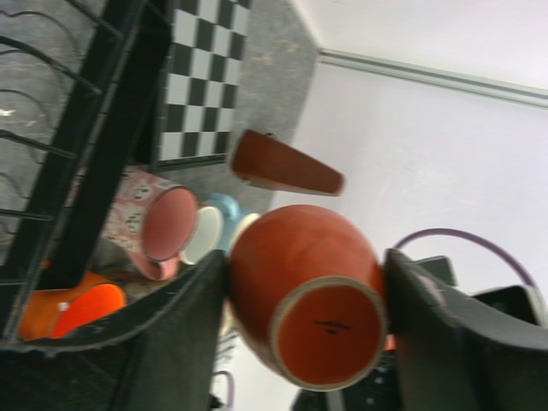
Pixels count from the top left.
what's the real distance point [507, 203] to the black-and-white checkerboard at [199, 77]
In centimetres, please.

About 65.5cm

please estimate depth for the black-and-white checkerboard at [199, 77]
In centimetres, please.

About 49.4cm

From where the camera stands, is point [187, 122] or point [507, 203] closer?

Point [187, 122]

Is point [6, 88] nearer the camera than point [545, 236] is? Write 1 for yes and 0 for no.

1

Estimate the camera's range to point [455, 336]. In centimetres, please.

About 6.3cm

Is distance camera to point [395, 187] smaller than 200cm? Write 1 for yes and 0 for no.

1

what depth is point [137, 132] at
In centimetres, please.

About 39.5cm

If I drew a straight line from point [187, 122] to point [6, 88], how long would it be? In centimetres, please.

About 20.7cm

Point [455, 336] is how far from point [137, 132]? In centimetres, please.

About 38.7cm

